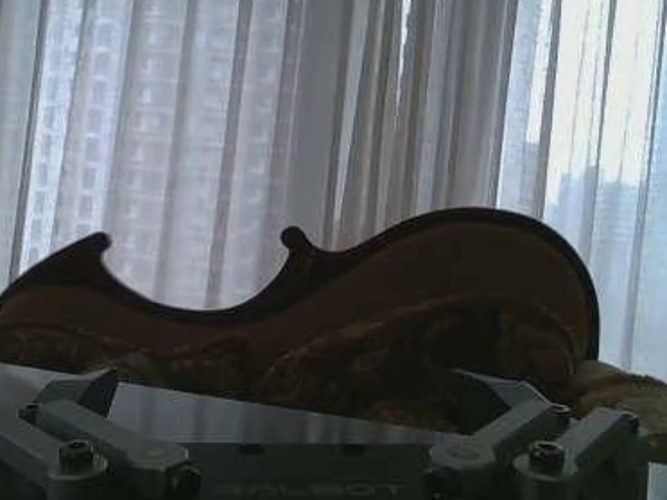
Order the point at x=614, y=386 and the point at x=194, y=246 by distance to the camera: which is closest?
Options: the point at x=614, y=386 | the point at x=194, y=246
the point at x=614, y=386
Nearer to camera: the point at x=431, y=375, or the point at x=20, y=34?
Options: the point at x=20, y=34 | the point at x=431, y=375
the point at x=431, y=375
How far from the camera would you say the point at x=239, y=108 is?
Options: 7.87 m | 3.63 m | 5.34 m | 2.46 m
2.46 m
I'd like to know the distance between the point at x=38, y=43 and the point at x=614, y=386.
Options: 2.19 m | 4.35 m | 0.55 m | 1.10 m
2.19 m
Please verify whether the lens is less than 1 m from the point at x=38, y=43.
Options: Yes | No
No
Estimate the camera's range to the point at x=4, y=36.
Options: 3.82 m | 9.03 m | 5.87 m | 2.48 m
2.48 m
